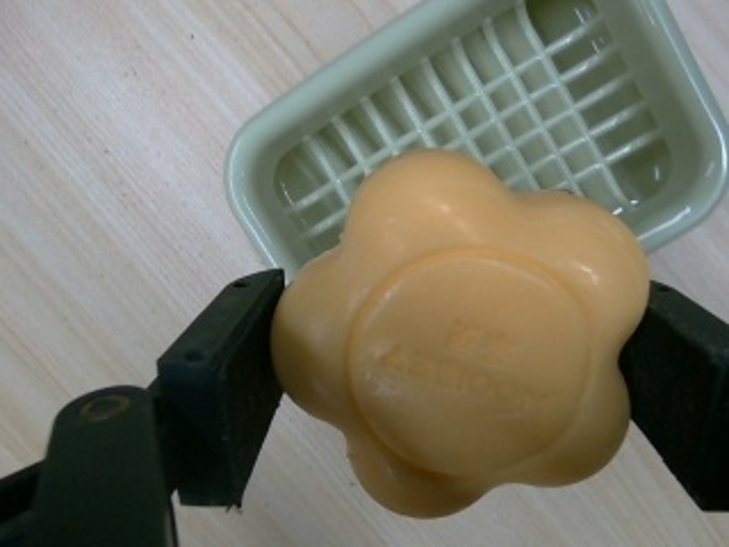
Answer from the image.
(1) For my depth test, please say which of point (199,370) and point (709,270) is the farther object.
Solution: point (709,270)
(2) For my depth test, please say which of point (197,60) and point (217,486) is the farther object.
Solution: point (197,60)
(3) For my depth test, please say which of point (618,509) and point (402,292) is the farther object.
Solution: point (618,509)
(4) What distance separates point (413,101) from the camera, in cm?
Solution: 15.0 cm
